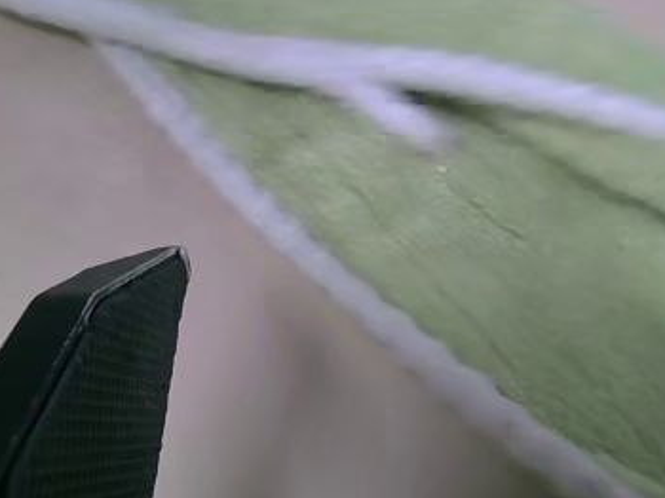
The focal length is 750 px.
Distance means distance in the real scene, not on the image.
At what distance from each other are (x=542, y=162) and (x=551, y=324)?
0.046 meters

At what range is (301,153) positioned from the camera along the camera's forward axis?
174 mm

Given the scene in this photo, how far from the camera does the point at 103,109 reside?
180mm

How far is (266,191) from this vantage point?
6.66 inches

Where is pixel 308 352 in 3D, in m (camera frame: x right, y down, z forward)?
(-0.004, 0.020, 0.147)

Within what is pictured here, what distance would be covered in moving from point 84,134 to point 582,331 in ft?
0.389

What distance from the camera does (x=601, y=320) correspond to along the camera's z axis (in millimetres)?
152

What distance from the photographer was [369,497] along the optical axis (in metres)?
0.132

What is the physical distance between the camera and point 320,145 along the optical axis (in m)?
0.176

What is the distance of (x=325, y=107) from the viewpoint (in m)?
0.183

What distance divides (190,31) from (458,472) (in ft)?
0.398

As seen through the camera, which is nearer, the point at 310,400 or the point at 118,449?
the point at 118,449

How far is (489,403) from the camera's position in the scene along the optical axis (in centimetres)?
14.3

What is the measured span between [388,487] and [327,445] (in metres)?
0.013

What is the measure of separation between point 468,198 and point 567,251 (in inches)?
0.98

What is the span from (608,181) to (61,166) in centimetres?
12.6

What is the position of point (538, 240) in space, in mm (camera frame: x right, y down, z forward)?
(46, -2, 165)

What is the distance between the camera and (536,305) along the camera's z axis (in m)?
0.155

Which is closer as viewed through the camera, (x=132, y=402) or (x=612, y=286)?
(x=132, y=402)

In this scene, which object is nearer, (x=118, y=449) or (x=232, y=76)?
(x=118, y=449)

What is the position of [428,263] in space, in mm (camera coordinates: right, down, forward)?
(21, 3, 160)
